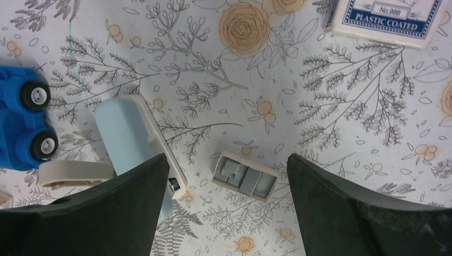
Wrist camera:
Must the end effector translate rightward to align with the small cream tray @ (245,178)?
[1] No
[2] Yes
2

